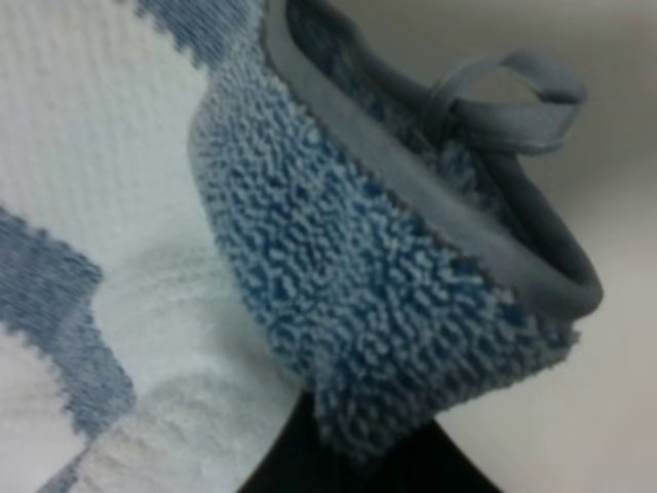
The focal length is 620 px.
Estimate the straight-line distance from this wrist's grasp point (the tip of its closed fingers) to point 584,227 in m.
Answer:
0.190

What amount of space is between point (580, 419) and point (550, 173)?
0.127m

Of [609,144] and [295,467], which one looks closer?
[295,467]

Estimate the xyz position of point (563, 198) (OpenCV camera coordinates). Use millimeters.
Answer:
(98, -21, 267)

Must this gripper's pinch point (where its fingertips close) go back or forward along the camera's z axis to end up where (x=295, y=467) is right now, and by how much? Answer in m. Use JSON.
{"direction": "back", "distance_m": 0.040}

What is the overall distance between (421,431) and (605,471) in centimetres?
27.7

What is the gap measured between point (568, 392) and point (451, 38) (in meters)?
0.175

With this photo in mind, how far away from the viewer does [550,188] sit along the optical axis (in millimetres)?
265

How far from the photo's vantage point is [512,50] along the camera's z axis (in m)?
0.238

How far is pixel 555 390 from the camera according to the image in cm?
30.1

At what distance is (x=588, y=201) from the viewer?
26.8 centimetres

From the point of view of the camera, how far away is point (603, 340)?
0.293 meters

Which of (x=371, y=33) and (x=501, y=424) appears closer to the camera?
(x=371, y=33)

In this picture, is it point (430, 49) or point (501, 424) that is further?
point (501, 424)

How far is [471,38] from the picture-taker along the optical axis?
0.241m

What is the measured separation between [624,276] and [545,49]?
108 mm

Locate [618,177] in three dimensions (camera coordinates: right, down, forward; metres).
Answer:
(0.121, -0.030, 0.265)

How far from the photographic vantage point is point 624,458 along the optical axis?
0.318 meters

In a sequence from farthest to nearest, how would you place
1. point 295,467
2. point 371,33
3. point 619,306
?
point 619,306 > point 371,33 > point 295,467

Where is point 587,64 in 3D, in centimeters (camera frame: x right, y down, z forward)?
(10.0, -7.2, 24.7)

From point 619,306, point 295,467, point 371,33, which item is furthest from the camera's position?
point 619,306

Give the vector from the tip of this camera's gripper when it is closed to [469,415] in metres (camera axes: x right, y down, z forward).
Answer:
(0.064, 0.051, 0.183)

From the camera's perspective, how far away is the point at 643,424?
0.311 m

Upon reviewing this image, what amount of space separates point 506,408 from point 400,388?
0.229 m

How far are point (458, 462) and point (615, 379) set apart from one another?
25.1 centimetres

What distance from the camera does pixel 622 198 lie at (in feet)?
0.881

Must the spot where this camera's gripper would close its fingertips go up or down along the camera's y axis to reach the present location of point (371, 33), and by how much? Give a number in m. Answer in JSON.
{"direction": "up", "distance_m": 0.111}
